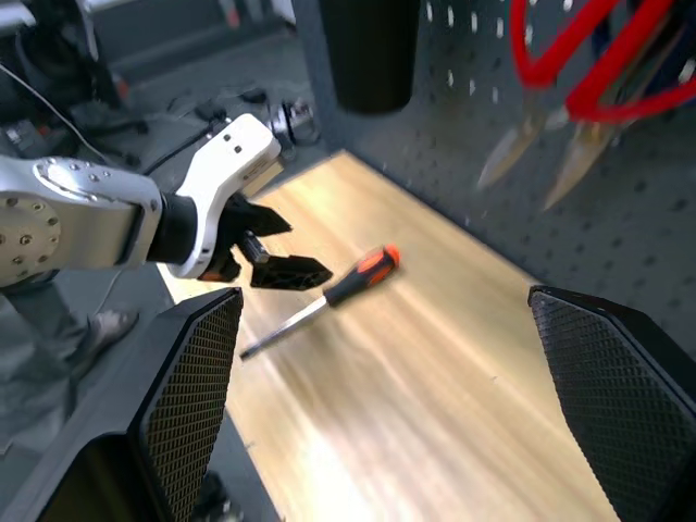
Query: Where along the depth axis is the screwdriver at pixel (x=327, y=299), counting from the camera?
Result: 41.1 centimeters from the camera.
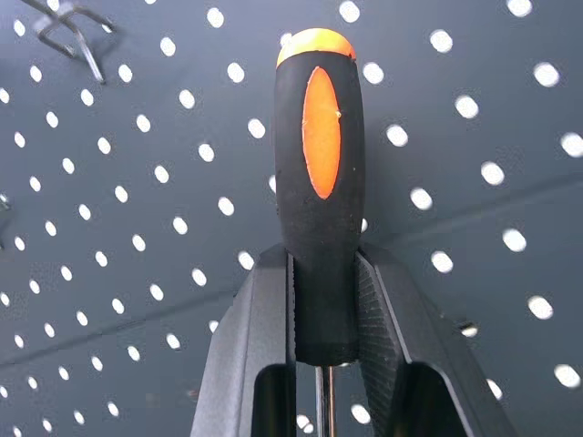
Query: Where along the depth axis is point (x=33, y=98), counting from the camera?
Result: 17.2 centimeters from the camera.
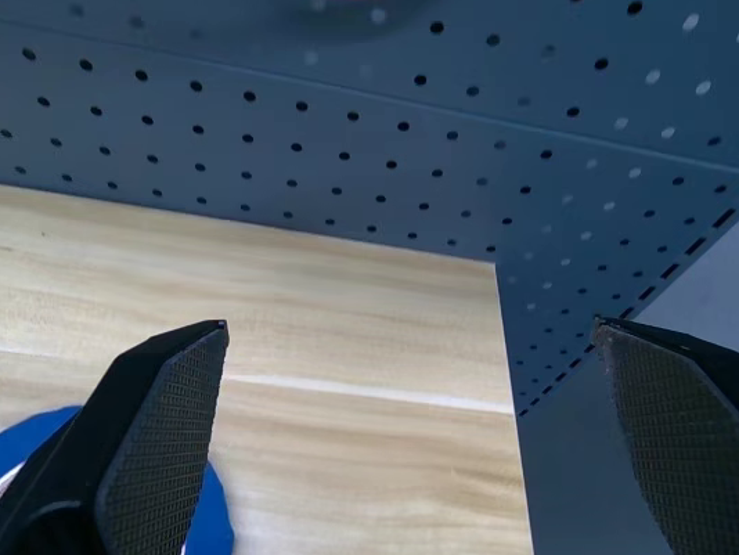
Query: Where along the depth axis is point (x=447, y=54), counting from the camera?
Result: 22.4 centimeters from the camera.
